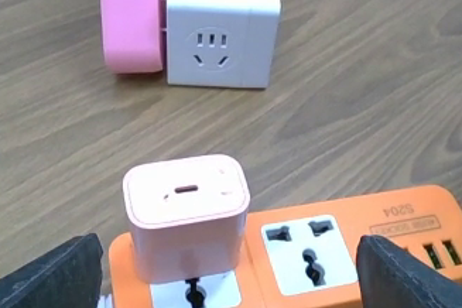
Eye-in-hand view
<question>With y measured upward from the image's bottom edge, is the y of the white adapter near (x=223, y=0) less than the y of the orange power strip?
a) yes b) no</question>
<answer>b) no</answer>
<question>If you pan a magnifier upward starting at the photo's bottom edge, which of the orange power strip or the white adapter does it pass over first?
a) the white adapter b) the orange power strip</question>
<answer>b) the orange power strip</answer>
